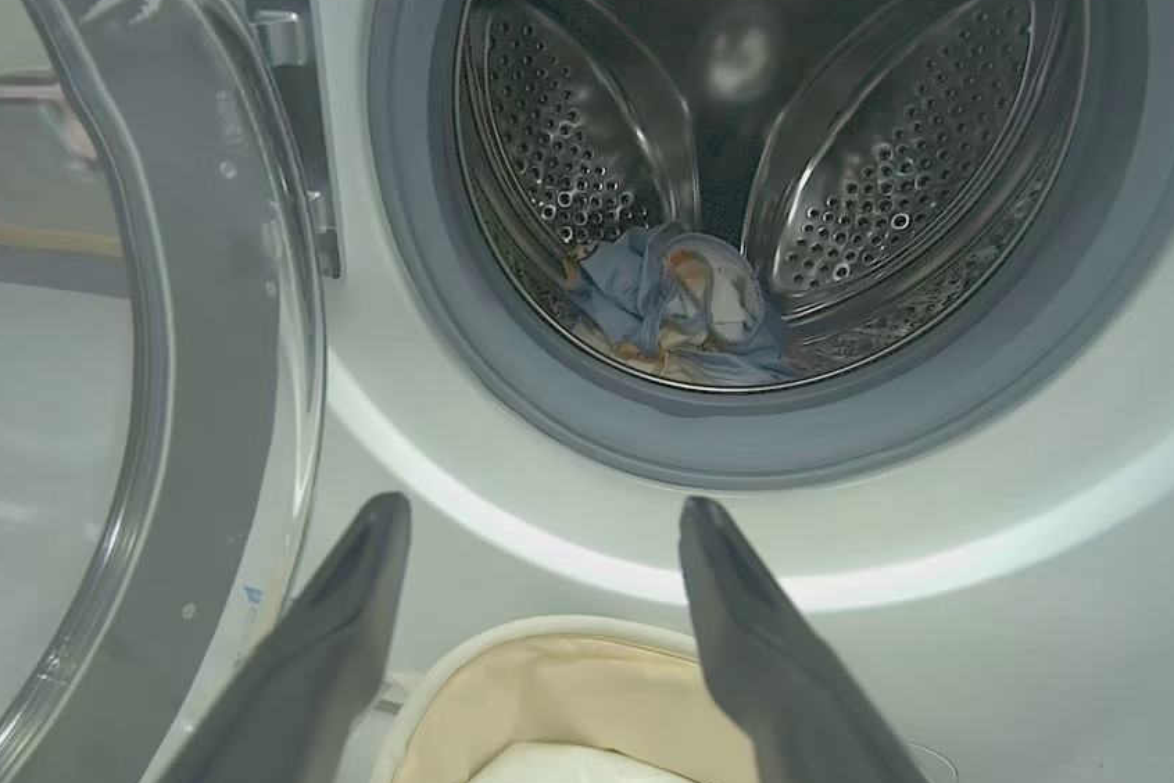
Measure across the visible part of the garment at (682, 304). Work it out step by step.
Actual span ≈ 15.6 cm
Endpoints: (579, 265), (791, 346)
Apparent span = √((791 - 579)² + (346 - 265)²) = 227 px
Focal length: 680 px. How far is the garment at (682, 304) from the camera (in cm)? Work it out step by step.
Depth = focal length × actual span / apparent span = 680 × 15.6 / 227 = 46.7 cm
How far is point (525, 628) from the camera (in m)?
0.415
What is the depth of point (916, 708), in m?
0.426
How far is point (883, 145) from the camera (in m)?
0.543
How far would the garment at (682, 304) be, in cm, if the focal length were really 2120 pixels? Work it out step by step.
Depth = focal length × actual span / apparent span = 2120 × 15.6 / 227 = 145.7 cm
